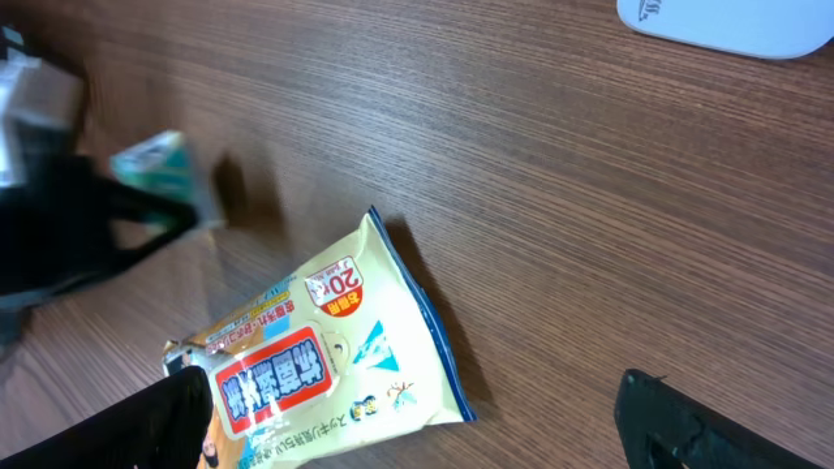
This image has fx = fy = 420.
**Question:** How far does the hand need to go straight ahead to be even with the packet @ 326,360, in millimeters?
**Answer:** 138 mm

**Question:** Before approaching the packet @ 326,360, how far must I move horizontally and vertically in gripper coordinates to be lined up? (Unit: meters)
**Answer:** left by 0.056 m / down by 0.113 m

